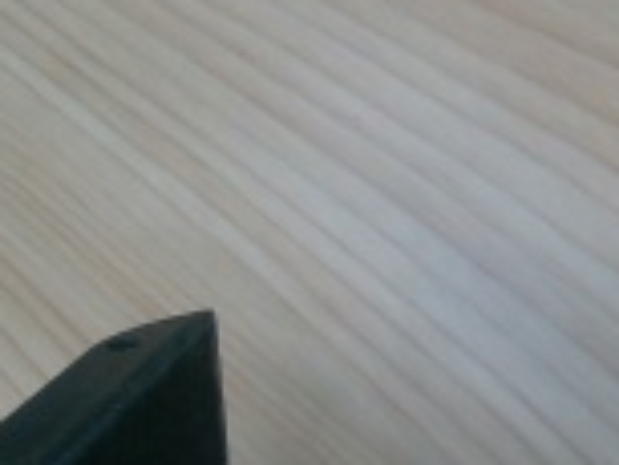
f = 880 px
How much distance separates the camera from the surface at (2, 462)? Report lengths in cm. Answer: 6.8 centimeters
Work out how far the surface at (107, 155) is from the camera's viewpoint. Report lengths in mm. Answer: 163 millimeters
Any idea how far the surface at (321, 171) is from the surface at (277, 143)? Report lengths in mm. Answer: 11 millimeters
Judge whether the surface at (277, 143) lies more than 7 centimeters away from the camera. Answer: yep
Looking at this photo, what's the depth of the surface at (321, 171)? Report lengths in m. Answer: 0.152 meters
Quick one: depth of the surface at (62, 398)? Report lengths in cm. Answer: 7.8 centimeters
